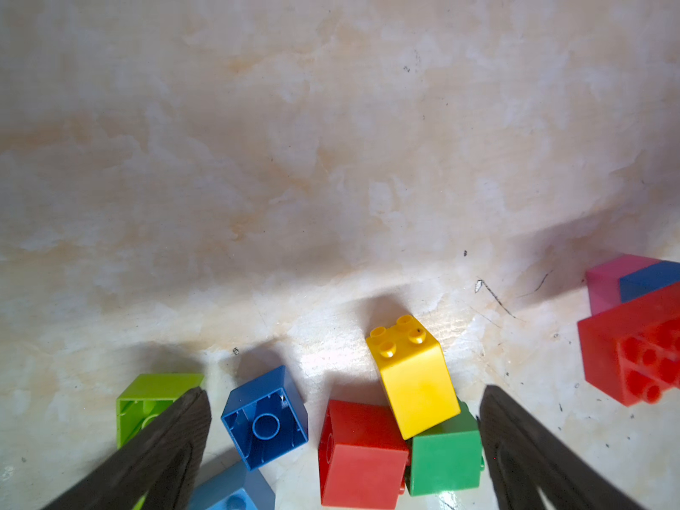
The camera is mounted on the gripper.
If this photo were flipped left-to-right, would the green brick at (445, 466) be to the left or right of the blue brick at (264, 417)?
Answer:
left
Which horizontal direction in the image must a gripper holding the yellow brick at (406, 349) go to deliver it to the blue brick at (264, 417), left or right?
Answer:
left
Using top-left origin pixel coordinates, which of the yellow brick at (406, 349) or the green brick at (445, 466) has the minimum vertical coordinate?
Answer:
the yellow brick
